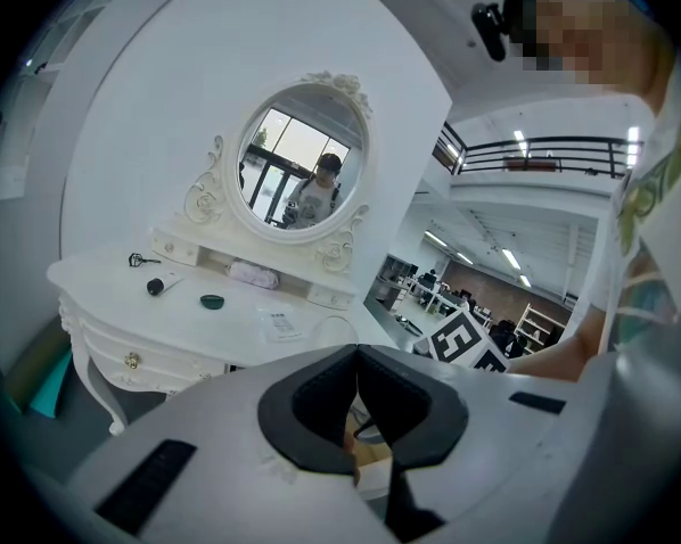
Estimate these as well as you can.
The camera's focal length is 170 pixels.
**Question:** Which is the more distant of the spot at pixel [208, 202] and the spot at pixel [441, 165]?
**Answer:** The spot at pixel [441, 165].

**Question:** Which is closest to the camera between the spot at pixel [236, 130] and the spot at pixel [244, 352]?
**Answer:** The spot at pixel [244, 352].

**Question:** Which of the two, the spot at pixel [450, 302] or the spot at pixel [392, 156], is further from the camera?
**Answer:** The spot at pixel [450, 302].

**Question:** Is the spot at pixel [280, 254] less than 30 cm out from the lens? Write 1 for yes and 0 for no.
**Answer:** 0

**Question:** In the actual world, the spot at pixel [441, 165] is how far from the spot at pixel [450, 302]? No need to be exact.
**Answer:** 387 cm.

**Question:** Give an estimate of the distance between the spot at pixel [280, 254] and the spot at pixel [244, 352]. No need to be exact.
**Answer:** 40 cm.

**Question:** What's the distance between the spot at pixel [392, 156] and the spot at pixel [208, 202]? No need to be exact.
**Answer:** 73 cm.

